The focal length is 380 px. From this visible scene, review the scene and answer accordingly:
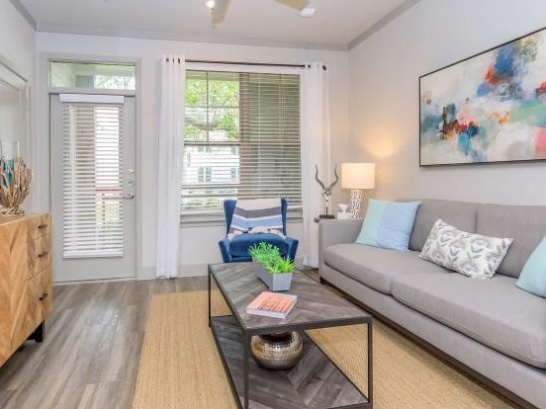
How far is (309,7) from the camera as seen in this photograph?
3.77m

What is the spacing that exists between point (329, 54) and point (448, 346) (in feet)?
12.8

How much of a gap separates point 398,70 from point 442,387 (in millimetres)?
3024

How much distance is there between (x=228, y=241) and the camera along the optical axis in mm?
3698

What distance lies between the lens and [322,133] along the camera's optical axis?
475 centimetres

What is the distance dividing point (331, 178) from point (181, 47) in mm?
2377

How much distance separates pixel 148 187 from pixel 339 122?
251cm

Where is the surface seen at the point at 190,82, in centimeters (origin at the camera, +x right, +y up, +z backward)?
(-97, 142, -442)

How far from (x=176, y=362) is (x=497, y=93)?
283 cm

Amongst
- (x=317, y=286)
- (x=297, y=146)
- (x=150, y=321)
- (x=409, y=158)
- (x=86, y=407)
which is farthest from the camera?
(x=297, y=146)

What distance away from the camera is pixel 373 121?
175 inches

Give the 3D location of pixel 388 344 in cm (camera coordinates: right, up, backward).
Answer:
(75, -92, -257)

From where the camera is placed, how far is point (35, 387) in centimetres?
200

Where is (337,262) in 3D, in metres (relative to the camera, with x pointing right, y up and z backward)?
(0.55, -0.49, -3.32)

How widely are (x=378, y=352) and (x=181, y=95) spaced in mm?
3260

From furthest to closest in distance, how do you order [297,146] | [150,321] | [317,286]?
[297,146]
[150,321]
[317,286]

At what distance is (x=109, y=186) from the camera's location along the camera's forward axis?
4.17 metres

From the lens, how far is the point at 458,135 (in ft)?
10.4

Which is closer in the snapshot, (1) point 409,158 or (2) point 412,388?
(2) point 412,388

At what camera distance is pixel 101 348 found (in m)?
2.49

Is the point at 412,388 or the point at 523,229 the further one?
the point at 523,229

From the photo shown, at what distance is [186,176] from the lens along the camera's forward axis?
14.5ft
